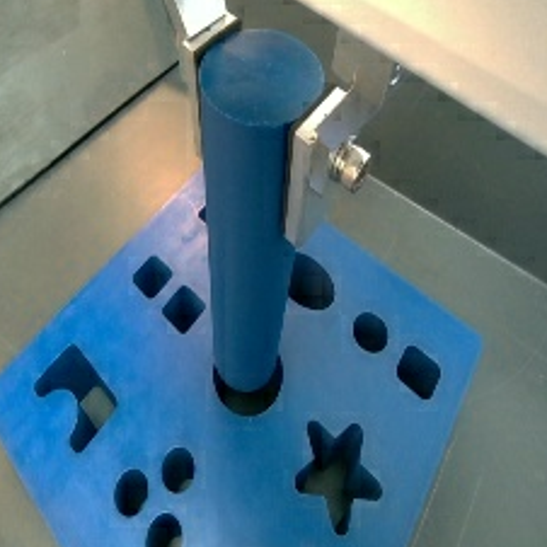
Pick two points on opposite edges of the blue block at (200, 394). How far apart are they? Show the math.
Actual span ≈ 24.7 cm
Endpoints: (40, 334), (431, 482)
Apparent span = √((431 - 40)² + (482 - 334)²) = 418 px
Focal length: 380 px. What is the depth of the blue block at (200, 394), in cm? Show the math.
Distance from the camera = focal length × actual span / apparent span = 380 × 24.7 / 418 = 22.5 cm
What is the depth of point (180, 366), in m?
0.237
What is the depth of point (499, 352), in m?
0.289
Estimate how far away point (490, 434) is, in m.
0.260
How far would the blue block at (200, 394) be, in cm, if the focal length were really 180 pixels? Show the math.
Distance from the camera = focal length × actual span / apparent span = 180 × 24.7 / 418 = 10.6 cm
